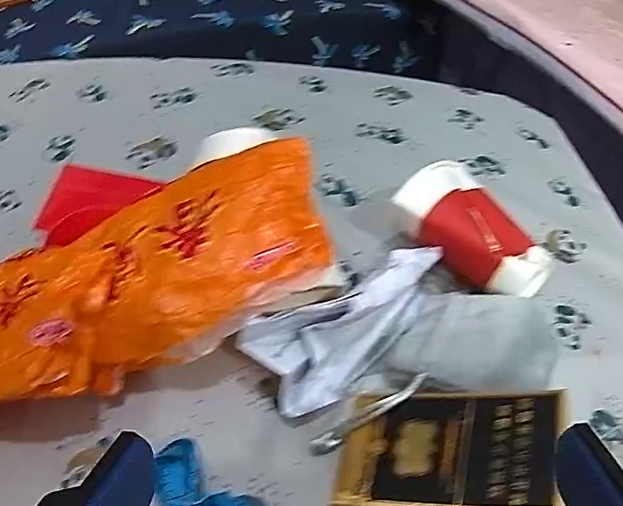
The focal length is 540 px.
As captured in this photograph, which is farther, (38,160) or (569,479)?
(38,160)

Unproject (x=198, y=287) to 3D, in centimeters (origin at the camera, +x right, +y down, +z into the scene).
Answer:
(-4.6, 1.4, 21.6)

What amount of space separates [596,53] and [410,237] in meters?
0.43

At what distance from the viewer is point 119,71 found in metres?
0.45

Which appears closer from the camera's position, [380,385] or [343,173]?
[380,385]

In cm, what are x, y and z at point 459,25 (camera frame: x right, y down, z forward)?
(23.0, -36.7, 78.8)

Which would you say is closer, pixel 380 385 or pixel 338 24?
pixel 380 385

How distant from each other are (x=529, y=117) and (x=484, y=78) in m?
0.35

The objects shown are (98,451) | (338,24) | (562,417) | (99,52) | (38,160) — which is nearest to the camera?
(562,417)

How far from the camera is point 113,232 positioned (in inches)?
9.49

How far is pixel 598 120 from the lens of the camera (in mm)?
527

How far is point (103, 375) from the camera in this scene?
22.0 cm

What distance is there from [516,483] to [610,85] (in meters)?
0.49

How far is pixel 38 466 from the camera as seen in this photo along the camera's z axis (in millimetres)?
204

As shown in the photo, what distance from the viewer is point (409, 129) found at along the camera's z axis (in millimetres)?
428

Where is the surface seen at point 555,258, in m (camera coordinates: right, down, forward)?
(0.165, 0.003, 0.341)

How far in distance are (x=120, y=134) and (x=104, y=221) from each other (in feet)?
0.50

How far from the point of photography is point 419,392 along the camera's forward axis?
0.23 m

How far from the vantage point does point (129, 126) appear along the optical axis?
0.39m

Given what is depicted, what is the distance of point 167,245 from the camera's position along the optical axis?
0.23 meters

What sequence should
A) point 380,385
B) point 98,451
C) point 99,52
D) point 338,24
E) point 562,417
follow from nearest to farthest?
1. point 562,417
2. point 98,451
3. point 380,385
4. point 99,52
5. point 338,24

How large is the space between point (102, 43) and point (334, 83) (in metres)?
0.28

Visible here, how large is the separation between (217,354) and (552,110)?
650mm
